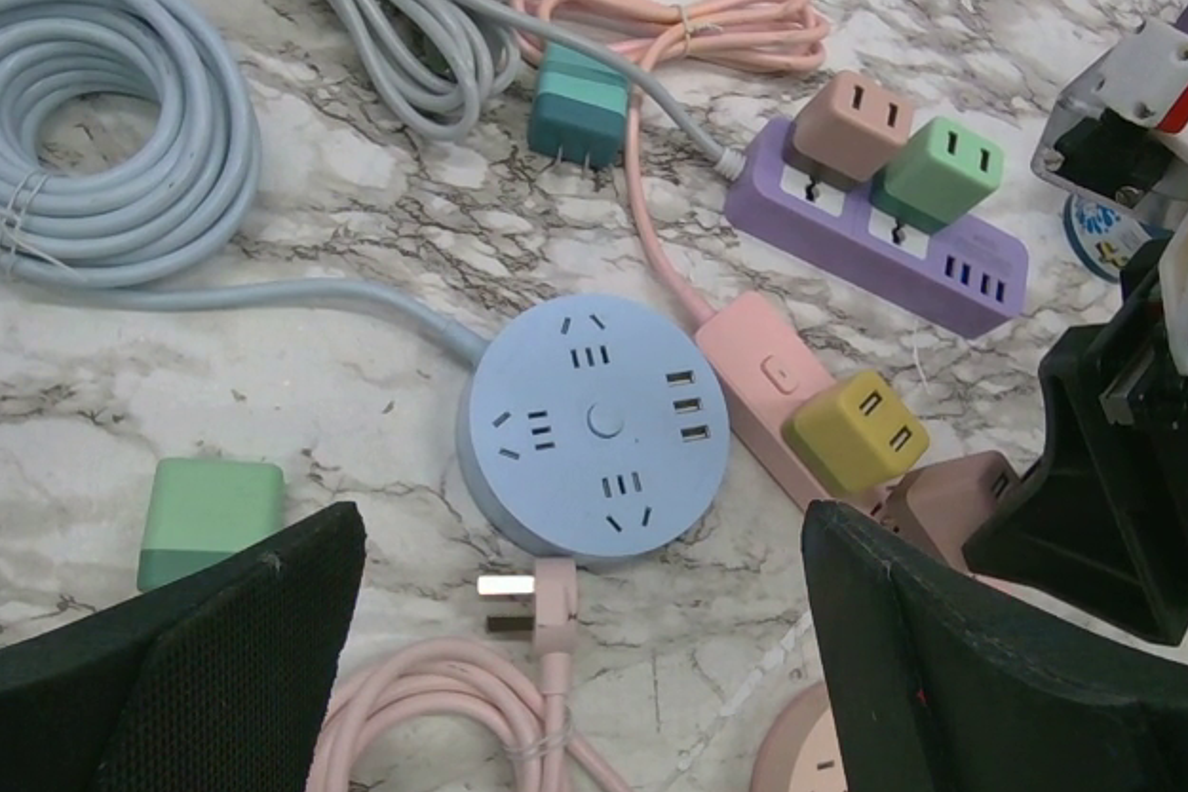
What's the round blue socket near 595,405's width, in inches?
4.3 in
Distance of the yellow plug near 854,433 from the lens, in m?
0.314 m
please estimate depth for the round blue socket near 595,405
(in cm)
32.5 cm
